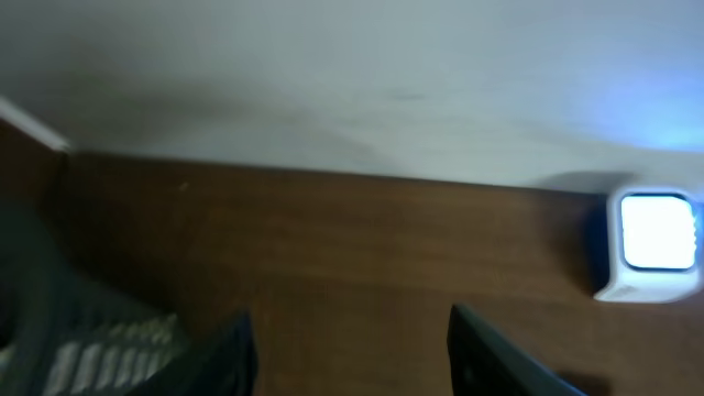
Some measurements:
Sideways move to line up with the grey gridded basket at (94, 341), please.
left: 9.0 inches
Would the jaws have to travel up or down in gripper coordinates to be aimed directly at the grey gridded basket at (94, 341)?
down
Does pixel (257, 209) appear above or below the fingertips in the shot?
above
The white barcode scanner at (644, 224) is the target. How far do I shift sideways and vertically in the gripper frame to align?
right: 12.6 inches and down: 4.9 inches
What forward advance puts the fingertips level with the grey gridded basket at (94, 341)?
6.1 inches
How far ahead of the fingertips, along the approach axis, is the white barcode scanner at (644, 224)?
10.5 inches
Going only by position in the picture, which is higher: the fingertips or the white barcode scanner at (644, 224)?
the white barcode scanner at (644, 224)
